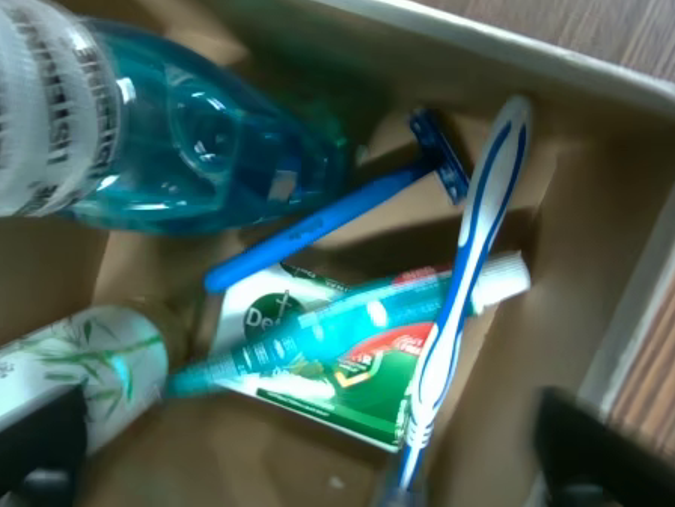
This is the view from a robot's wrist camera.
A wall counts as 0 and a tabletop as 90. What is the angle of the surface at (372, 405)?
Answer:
~80 degrees
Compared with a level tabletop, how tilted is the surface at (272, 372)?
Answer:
~33 degrees
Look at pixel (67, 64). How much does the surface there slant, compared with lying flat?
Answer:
~81 degrees
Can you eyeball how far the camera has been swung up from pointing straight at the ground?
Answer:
~11 degrees
